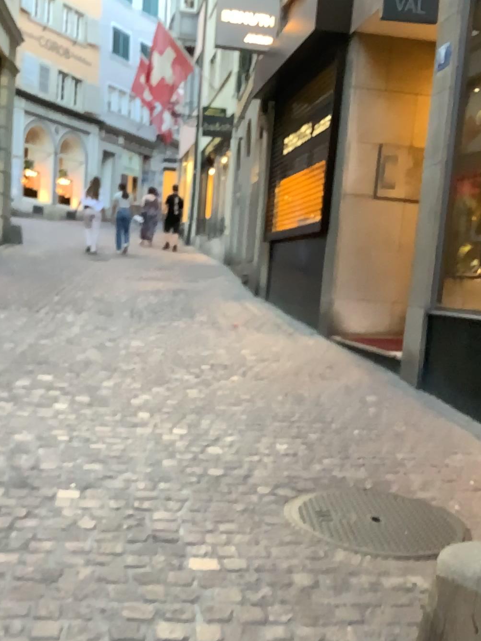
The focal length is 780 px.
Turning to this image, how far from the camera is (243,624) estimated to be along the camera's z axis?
2.22 metres

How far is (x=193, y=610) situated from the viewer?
227 cm

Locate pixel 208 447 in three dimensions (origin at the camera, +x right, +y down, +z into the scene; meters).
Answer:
(-0.16, 0.64, 3.88)

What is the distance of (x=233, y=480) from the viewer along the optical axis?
11.3 ft

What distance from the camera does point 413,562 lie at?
2710 mm

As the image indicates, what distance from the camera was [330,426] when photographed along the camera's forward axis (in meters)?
4.49

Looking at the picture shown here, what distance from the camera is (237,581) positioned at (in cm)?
248

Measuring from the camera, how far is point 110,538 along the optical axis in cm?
273

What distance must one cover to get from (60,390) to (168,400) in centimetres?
66

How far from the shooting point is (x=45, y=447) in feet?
12.1

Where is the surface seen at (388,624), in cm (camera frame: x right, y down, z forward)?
(44, 91, 228)

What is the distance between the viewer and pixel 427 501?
11.1 feet

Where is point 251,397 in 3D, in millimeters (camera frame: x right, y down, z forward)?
(68, 491, 4925)

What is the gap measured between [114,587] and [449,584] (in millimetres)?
1080
